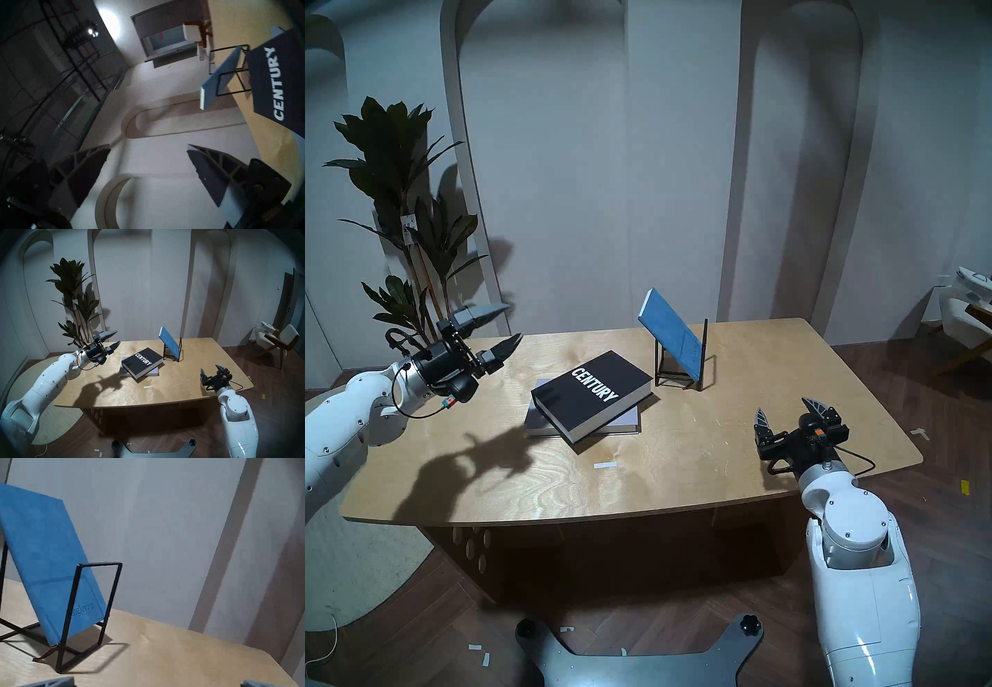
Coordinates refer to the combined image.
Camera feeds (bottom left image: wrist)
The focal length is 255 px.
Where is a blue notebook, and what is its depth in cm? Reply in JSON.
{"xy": [48, 553], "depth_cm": 33.8}
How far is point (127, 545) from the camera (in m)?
1.369
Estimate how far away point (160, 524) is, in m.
1.339
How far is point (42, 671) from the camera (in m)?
0.312
